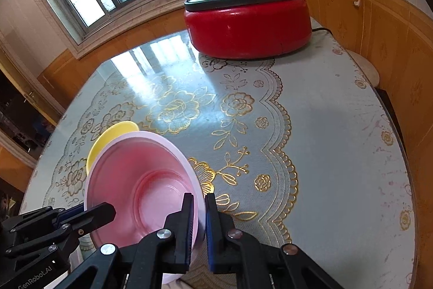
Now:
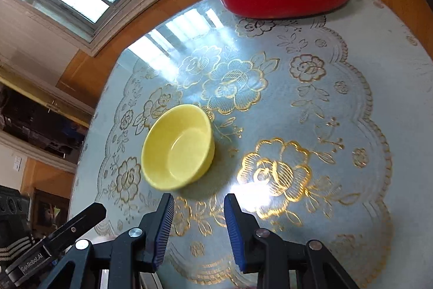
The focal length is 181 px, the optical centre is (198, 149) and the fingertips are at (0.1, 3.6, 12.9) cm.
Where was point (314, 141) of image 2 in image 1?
[222, 164]
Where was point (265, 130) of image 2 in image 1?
[185, 152]
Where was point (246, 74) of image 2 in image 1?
[186, 104]
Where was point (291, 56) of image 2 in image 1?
[227, 93]
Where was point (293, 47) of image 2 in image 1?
[232, 85]
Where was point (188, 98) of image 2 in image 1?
[137, 117]
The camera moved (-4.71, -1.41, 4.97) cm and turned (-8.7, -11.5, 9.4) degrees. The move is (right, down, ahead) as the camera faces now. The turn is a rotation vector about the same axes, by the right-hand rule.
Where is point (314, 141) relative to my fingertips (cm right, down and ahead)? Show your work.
Match in image 1: (222, 164)
Lens distortion: too large to triangulate
Estimated depth ≈ 15.8 cm
Right of the camera ≈ 11.8 cm
Down from the camera ≈ -0.9 cm
From the fingertips = (right, down, depth) - fingertips = (11.8, -0.9, 15.8) - (0.1, 3.6, 12.9) = (11.7, -4.5, 2.9) cm
Between the fingers? no
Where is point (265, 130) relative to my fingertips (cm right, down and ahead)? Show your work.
Match in image 1: (185, 152)
Lens distortion: too large to triangulate
Estimated depth ≈ 19.3 cm
Right of the camera ≈ 7.5 cm
Down from the camera ≈ -2.1 cm
From the fingertips = (right, down, depth) - fingertips = (7.5, -2.1, 19.3) - (0.1, 3.6, 12.9) = (7.4, -5.7, 6.4) cm
Between the fingers? no
